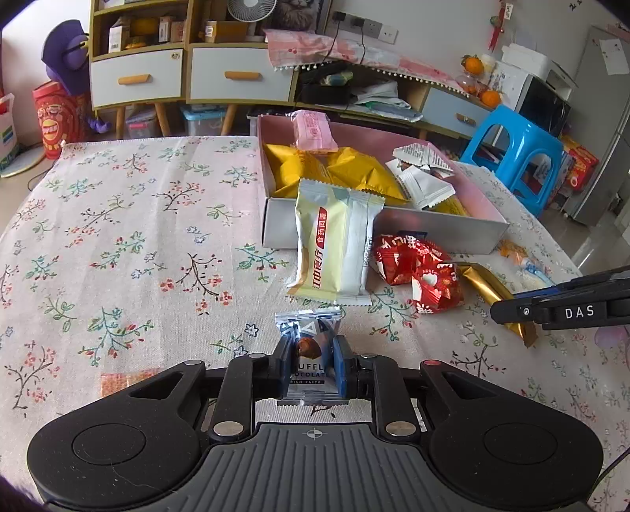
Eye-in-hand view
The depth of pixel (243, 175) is 30.4cm.
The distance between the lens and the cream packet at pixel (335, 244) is 20.2cm.
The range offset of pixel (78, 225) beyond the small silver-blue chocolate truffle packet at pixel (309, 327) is 6.3cm.
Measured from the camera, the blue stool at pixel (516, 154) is 84.6cm away.
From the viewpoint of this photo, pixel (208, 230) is 23.7cm away.
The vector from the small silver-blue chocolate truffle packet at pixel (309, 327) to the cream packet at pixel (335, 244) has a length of 7.4cm.
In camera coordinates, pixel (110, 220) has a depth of 22.3cm.
